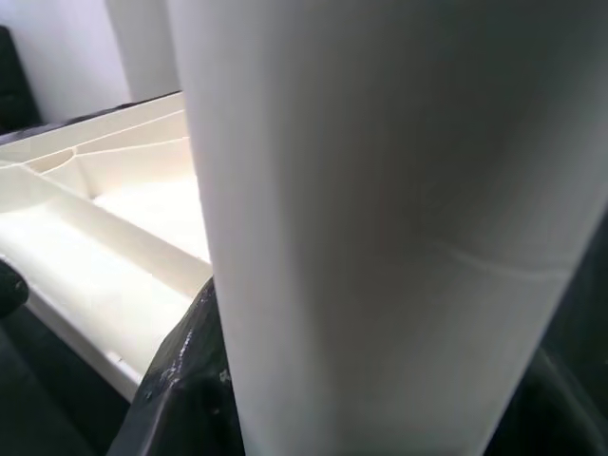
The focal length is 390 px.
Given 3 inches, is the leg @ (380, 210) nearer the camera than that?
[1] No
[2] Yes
2
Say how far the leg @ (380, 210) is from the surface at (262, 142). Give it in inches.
0.6 inches
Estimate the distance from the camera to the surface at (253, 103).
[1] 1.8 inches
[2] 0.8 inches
1
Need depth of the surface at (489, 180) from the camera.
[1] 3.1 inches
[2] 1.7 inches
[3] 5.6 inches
2
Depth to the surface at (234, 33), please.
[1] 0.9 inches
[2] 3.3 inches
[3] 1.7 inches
3
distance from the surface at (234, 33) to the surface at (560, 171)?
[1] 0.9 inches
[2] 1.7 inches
2
